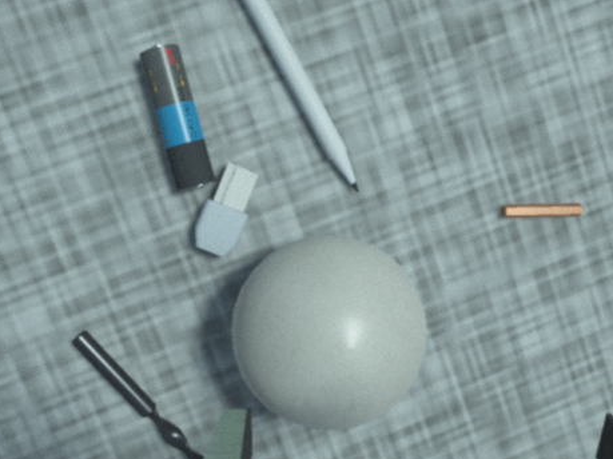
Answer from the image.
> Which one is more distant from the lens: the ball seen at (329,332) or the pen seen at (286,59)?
The pen is more distant.
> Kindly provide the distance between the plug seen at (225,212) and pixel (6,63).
Somewhere around 3.7 in.
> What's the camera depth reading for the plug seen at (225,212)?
Depth: 10.3 in.
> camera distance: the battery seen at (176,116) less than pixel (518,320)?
Yes.
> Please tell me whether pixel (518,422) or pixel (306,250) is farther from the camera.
The more distant is pixel (518,422).
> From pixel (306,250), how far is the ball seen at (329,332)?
Looks like 1.2 in.
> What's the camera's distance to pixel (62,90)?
Maybe 10.3 in.
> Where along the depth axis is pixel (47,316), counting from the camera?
It's 10.5 in away.
